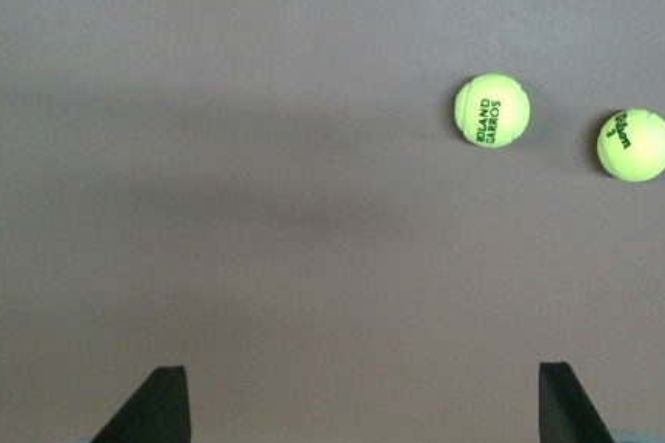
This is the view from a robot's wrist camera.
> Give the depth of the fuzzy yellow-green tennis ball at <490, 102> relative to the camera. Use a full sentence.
The depth of the fuzzy yellow-green tennis ball at <490, 102> is 52.6 cm.
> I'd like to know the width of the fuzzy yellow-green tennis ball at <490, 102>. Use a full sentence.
In reality, the fuzzy yellow-green tennis ball at <490, 102> is 6.6 cm wide.
